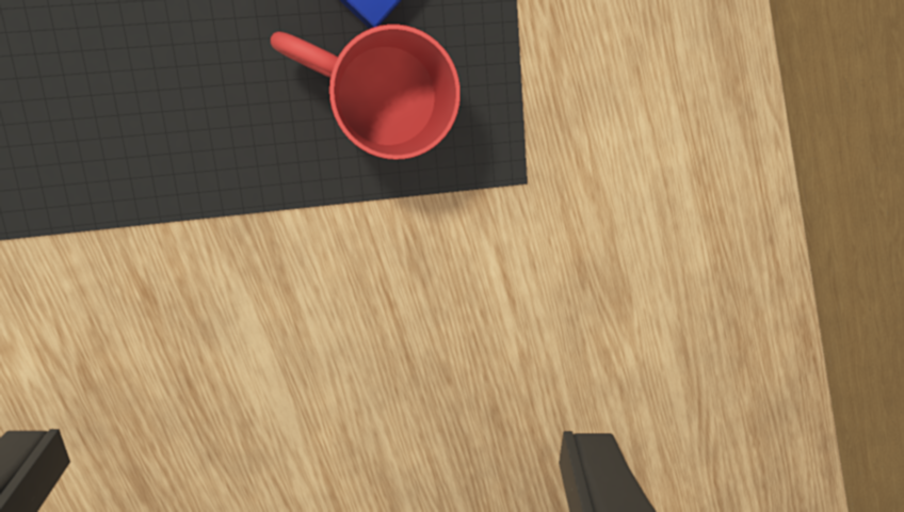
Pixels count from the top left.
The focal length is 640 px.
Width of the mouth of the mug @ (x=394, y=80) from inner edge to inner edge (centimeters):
6.7
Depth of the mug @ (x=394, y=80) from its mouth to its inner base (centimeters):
6.4
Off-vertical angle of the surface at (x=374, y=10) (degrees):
90
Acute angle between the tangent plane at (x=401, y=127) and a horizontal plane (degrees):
0
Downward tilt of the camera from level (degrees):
74
